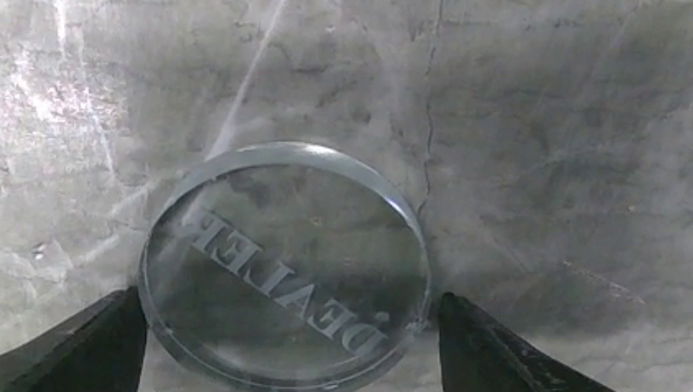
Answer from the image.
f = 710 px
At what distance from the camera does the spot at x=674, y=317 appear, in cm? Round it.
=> It's 15 cm away.
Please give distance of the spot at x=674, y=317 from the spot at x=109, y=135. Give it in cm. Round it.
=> The distance is about 12 cm.
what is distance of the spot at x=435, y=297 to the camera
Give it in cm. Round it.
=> It's roughly 15 cm from the lens.
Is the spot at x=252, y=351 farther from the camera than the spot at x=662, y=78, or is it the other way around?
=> It's the spot at x=252, y=351.
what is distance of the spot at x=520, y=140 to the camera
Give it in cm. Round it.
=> Close to 13 cm.
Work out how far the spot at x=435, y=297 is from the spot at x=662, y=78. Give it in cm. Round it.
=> I get 6 cm.
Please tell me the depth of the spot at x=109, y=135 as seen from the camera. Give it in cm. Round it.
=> About 13 cm from the camera.
